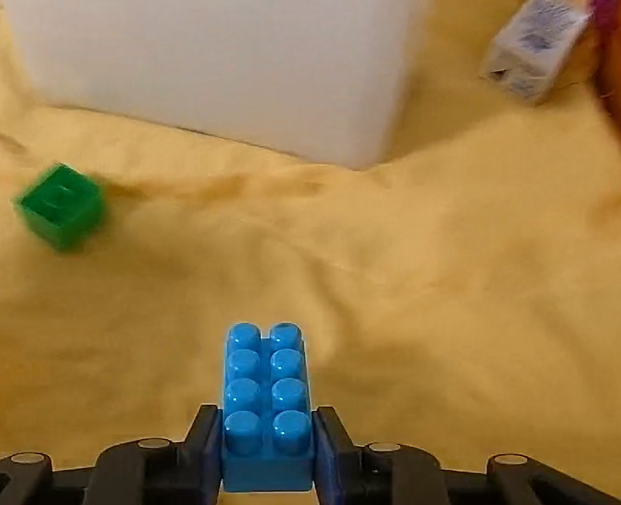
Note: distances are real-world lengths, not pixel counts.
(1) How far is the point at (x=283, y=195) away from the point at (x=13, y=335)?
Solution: From the point at (x=283, y=195) to the point at (x=13, y=335) it is 14.5 centimeters.
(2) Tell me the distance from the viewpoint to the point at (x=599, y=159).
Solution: The range from the camera to the point at (x=599, y=159) is 30.7 centimeters.
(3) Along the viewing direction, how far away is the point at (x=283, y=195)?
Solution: The point at (x=283, y=195) is at a depth of 28.8 centimeters.
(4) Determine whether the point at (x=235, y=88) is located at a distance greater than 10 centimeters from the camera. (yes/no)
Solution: Yes.
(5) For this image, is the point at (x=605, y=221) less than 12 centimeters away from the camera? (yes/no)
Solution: No.
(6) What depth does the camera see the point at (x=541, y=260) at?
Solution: Measured from the camera, the point at (x=541, y=260) is 25.5 centimeters away.
